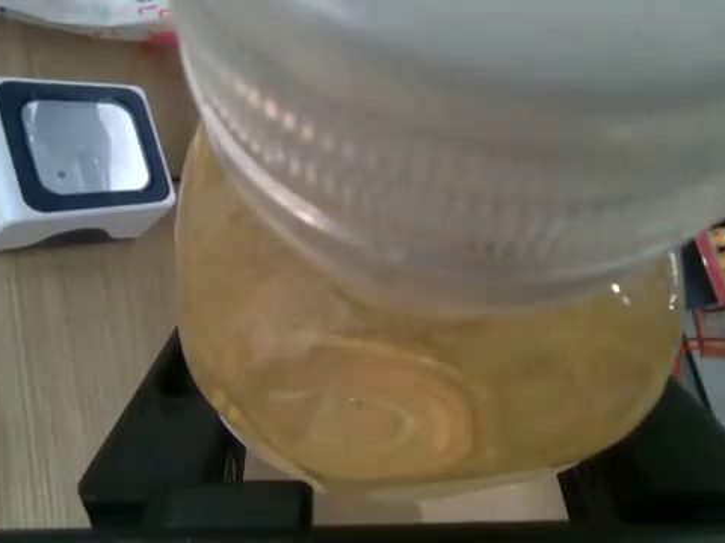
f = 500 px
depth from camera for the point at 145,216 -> around 0.333 meters
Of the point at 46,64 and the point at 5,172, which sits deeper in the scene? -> the point at 46,64
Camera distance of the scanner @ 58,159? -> around 0.292 meters
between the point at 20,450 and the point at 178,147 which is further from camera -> the point at 178,147
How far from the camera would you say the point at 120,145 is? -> around 0.321 meters
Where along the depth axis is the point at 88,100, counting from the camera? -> around 0.314 meters
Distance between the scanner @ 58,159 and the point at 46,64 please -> around 0.128 meters
